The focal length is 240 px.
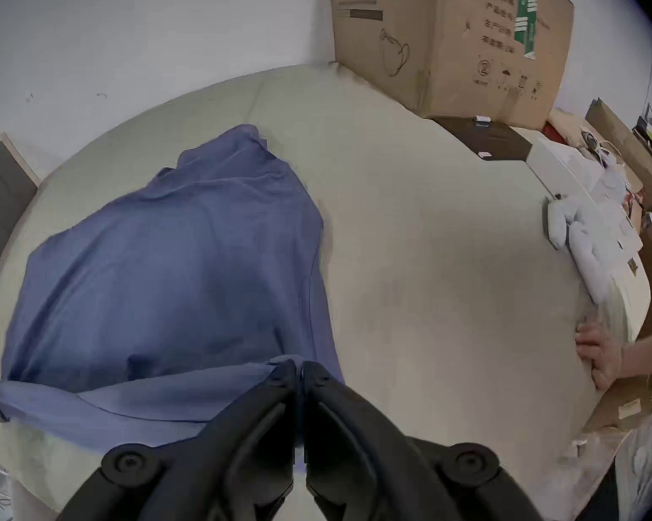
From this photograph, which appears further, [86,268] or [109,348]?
[86,268]

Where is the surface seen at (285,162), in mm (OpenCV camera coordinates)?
(-57, -145, 333)

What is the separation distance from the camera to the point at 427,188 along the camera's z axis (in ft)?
1.000

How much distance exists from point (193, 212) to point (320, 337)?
0.233m

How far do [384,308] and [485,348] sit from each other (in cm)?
11.3

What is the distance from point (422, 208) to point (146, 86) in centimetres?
101.3

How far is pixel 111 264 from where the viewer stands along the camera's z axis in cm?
24.5

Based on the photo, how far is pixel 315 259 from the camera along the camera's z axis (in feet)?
0.799

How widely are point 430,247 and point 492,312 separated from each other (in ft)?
0.324

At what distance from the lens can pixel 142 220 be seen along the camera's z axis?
0.935ft

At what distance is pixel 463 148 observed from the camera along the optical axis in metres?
0.370

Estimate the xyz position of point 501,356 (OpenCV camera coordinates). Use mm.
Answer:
(179, 93, 189)

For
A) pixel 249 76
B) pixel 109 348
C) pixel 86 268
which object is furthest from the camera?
pixel 249 76

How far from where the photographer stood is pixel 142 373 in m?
0.171

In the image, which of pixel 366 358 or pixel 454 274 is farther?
pixel 454 274

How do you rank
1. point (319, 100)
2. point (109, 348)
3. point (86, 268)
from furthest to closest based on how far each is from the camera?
point (319, 100) → point (86, 268) → point (109, 348)

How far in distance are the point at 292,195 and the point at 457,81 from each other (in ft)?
1.445

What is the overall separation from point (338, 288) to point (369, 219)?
9.6 cm

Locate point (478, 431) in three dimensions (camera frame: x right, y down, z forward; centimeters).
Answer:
(14.4, 15.0, 15.3)

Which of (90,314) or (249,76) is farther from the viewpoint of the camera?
(249,76)

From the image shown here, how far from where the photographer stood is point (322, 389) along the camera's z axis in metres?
0.077

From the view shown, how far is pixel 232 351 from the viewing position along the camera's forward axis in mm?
185

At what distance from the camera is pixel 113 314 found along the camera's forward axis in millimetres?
205
